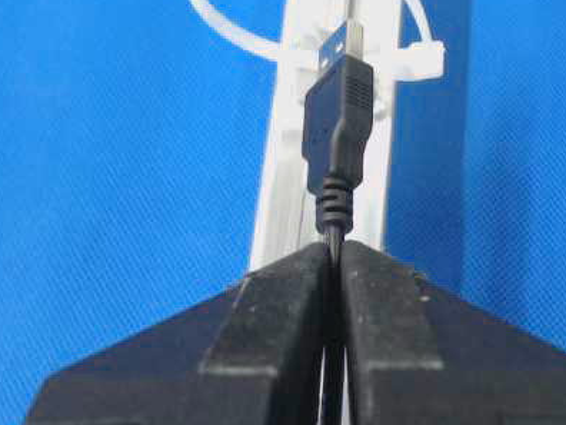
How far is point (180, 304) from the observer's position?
0.748ft

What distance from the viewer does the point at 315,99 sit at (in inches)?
6.34

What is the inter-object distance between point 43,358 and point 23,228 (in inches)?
1.36

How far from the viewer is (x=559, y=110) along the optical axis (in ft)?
0.831

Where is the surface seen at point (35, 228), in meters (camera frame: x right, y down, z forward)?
(-0.062, 0.004, 0.236)

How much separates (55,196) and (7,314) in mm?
32

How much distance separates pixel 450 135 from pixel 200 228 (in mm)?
72

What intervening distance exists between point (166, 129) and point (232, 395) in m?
0.164

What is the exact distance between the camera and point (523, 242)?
237mm

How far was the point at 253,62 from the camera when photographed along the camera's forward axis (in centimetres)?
25.7

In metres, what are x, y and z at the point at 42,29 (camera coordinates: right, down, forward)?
(-0.066, -0.050, 0.261)

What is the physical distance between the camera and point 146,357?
0.101m

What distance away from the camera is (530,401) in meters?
0.087

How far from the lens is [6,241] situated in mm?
234

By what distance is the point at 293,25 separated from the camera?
0.228 metres

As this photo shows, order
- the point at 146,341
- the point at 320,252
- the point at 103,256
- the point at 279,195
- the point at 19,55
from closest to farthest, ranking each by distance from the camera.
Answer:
the point at 146,341 < the point at 320,252 < the point at 279,195 < the point at 103,256 < the point at 19,55

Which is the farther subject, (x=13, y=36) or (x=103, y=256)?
(x=13, y=36)

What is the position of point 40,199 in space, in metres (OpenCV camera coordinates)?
(-0.061, -0.003, 0.239)

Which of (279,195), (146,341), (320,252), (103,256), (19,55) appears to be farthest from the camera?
(19,55)

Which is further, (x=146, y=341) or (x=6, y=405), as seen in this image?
(x=6, y=405)

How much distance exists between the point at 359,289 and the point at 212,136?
133mm

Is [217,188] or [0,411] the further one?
[217,188]
